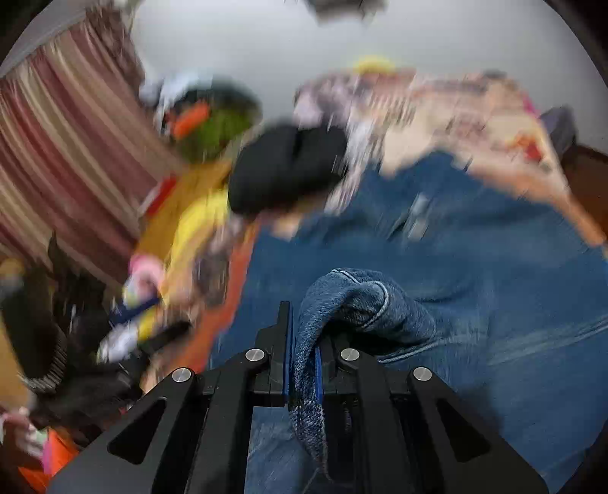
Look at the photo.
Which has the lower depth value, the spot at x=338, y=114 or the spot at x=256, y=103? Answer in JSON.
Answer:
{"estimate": "spot at x=338, y=114"}
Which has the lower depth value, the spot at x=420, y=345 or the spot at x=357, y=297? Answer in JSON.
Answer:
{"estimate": "spot at x=357, y=297"}
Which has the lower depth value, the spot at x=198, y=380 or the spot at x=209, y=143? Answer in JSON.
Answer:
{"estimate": "spot at x=198, y=380"}
